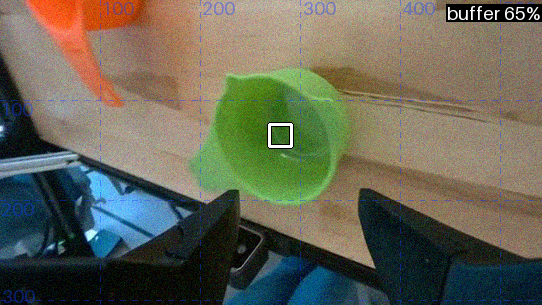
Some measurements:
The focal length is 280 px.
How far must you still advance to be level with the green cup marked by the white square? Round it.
~10 centimeters
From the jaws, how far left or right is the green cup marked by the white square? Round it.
Left: 1 centimeter
